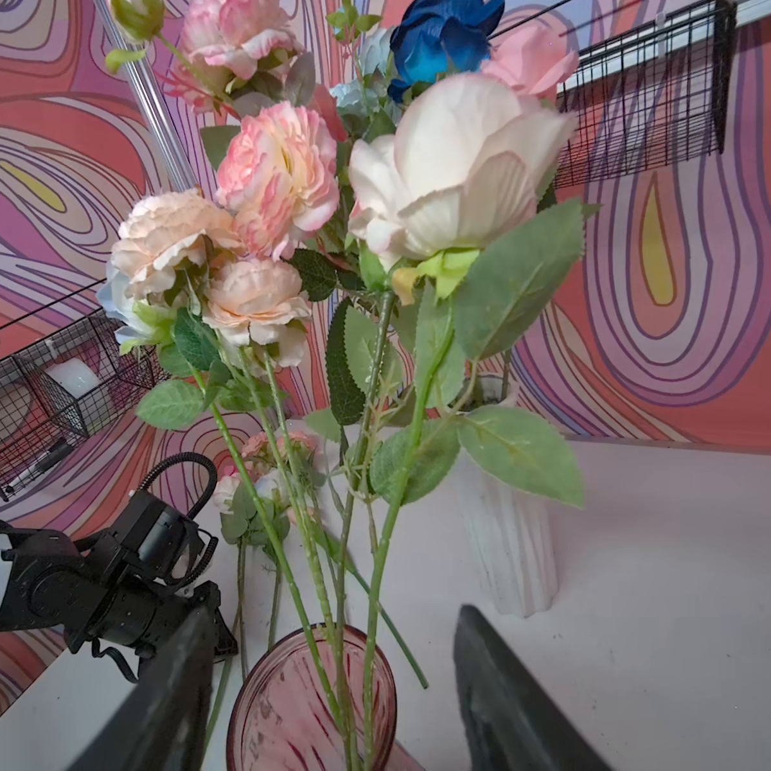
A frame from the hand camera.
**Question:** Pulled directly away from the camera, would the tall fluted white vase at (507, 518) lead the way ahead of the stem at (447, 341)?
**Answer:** Yes

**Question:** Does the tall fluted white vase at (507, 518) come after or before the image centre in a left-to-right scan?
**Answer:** After

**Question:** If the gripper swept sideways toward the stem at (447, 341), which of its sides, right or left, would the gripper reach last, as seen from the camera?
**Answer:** Right

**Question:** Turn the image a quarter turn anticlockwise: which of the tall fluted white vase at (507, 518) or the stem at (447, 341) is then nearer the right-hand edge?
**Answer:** The tall fluted white vase

